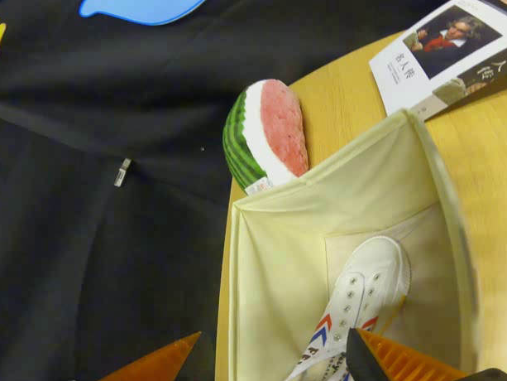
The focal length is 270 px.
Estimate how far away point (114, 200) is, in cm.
84.1
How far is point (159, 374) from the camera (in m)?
0.091
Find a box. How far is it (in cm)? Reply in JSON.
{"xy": [273, 252], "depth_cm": 30.3}
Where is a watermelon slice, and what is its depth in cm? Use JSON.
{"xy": [266, 133], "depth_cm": 40.3}
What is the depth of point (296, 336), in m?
0.299
